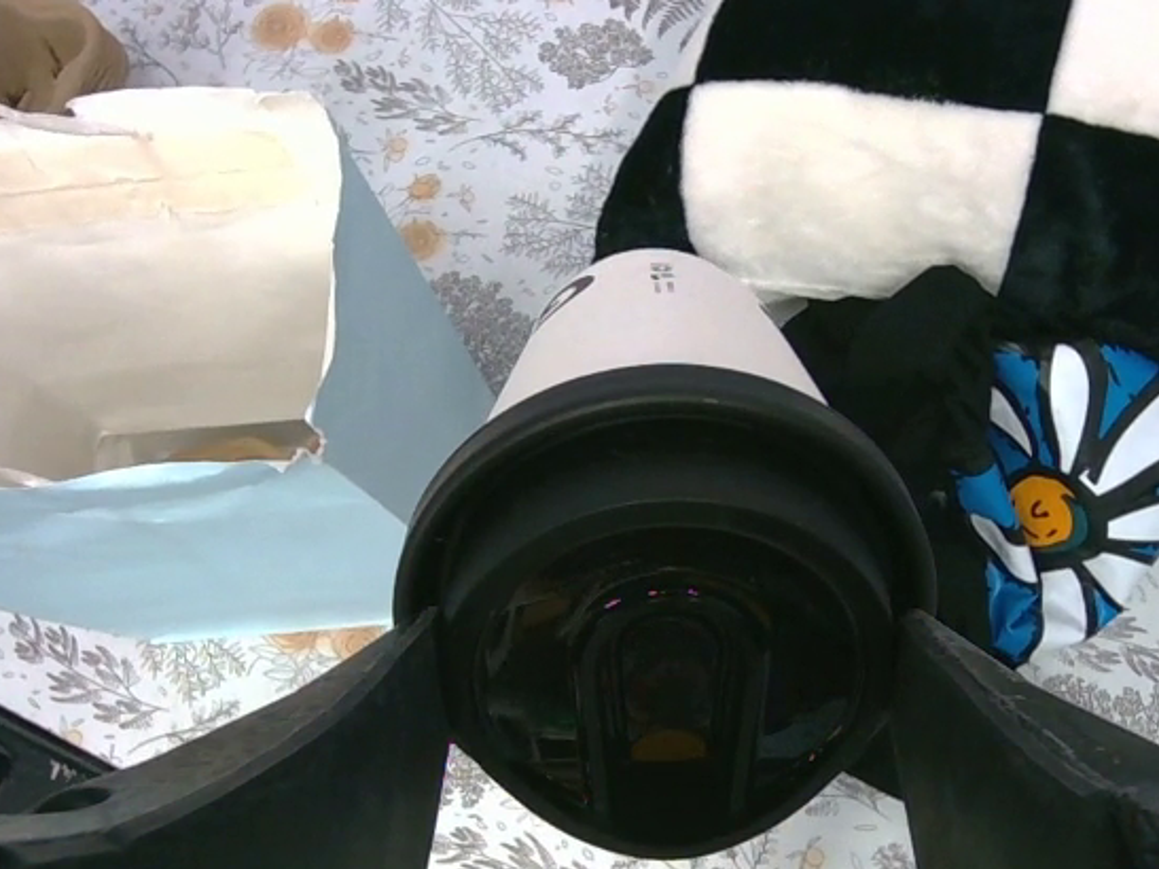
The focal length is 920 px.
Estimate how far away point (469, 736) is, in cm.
14.2
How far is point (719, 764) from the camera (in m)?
0.15
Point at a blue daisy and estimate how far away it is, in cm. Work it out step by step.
Pixel: (1100, 477)
Edge pixels: (987, 575), (1150, 363)
Size in the image = √((1150 - 987)² + (575 - 363)²) = 267 px
Real size ≈ 12.3 cm
Distance from the camera = focal length × real size / size in the image = 920 × 12.3 / 267 = 42.4 cm
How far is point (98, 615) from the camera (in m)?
0.43
